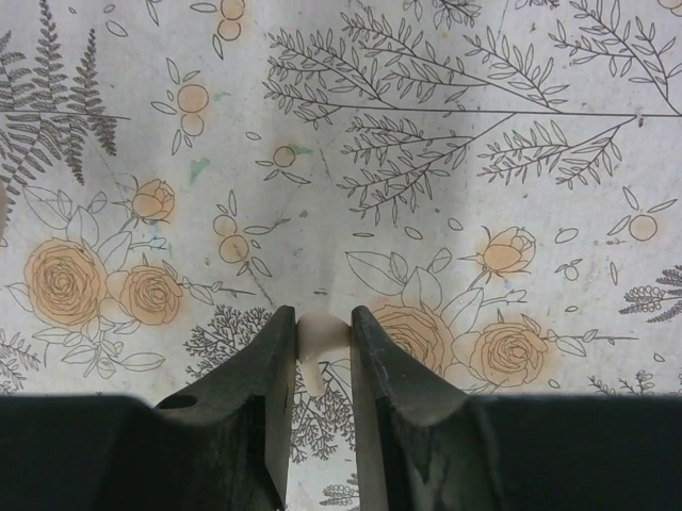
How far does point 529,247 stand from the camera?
171mm

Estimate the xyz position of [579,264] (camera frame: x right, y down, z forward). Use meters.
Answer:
(0.087, 0.003, 0.170)

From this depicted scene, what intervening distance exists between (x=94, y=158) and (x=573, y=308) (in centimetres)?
19.8

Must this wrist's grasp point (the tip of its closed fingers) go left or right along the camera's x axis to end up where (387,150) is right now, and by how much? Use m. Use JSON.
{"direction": "right", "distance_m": 0.023}

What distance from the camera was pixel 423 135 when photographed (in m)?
0.17

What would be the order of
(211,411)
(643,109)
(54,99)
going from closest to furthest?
(211,411), (643,109), (54,99)

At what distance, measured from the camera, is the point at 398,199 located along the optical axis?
0.17 metres

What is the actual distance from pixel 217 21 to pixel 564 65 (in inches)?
4.98

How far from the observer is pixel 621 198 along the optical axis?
0.17 m

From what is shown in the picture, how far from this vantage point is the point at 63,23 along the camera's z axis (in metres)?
0.18

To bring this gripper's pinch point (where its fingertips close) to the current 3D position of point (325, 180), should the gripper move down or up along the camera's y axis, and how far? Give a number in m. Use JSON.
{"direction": "up", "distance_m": 0.049}

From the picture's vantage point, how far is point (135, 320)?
0.20 metres

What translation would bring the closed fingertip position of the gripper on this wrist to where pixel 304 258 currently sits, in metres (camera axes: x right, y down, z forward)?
(-0.009, -0.019, 0.033)

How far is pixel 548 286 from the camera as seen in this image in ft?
0.56

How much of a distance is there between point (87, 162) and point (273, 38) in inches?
3.61

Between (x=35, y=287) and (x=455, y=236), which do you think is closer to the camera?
(x=455, y=236)

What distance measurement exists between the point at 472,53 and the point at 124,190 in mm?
145

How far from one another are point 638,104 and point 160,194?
0.589ft

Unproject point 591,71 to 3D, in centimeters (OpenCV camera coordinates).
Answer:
(8.6, -6.3, 16.0)

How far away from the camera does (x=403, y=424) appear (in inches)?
2.38

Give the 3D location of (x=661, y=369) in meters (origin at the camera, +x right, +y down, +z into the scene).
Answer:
(0.118, 0.042, 0.171)

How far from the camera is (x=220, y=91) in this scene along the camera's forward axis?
0.18 m

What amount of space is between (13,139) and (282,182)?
0.391ft

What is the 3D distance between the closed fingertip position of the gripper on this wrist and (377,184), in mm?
57

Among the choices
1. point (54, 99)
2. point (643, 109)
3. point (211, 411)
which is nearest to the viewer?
point (211, 411)

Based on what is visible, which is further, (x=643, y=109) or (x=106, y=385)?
(x=106, y=385)
